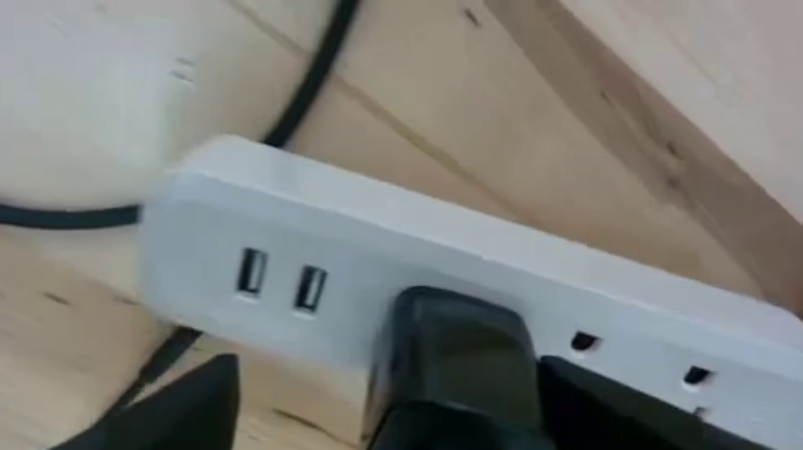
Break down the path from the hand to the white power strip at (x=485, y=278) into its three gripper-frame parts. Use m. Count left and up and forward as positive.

-0.018, 0.018, 0.011

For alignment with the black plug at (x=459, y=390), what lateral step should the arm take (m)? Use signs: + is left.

-0.007

